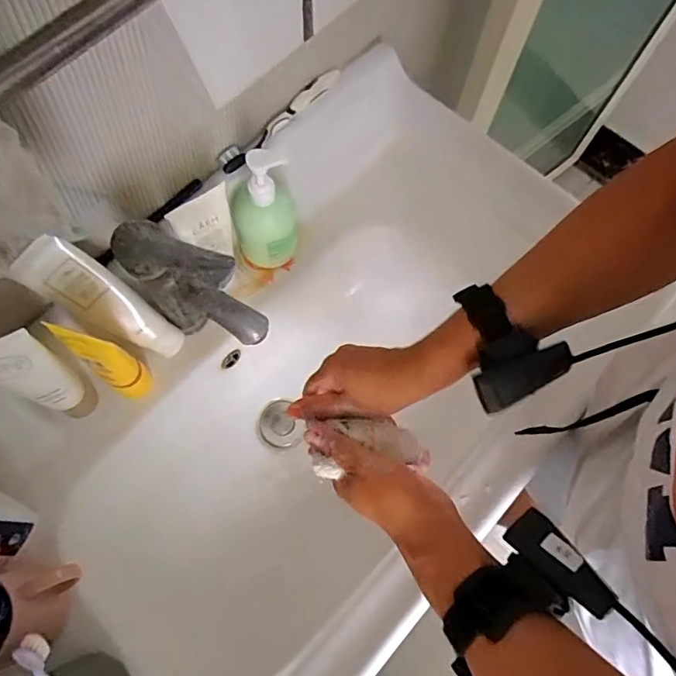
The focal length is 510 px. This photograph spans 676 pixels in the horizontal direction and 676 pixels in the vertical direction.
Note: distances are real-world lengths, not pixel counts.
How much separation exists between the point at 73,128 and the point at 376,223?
341 millimetres

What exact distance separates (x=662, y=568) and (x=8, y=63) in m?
0.419

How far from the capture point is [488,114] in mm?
784

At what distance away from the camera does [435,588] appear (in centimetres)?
31.3

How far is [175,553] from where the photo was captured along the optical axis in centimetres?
54.3

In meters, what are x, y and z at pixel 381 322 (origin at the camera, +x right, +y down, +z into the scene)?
(0.060, -0.020, 0.697)

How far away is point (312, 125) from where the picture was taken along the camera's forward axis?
614 millimetres

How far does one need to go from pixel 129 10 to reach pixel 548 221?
1.683ft

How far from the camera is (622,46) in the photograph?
1111 millimetres

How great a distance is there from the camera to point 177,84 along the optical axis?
0.458 m

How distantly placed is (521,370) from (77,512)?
0.464m

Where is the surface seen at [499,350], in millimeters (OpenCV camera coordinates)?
(118, 9, 371)

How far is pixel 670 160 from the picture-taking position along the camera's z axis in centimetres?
32.0

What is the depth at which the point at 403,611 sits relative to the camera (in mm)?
451

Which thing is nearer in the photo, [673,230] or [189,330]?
[673,230]

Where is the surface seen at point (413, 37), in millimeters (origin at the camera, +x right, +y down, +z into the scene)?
(99, -395, 697)

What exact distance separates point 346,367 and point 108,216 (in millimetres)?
280

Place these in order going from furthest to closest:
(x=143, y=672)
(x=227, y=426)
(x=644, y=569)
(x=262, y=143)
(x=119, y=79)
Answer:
(x=227, y=426)
(x=262, y=143)
(x=143, y=672)
(x=119, y=79)
(x=644, y=569)

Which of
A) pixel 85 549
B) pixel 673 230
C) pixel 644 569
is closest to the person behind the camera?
pixel 644 569

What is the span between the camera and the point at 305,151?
1.994 feet

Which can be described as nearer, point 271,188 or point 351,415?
point 351,415

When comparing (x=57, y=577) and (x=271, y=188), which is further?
(x=271, y=188)

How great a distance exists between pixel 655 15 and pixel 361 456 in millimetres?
1186
